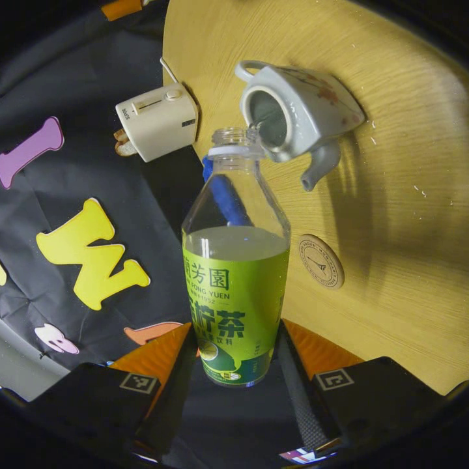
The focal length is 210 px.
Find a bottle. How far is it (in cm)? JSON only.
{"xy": [235, 227], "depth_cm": 9.3}
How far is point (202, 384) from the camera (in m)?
0.79
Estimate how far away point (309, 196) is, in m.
0.24
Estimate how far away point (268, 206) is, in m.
0.10
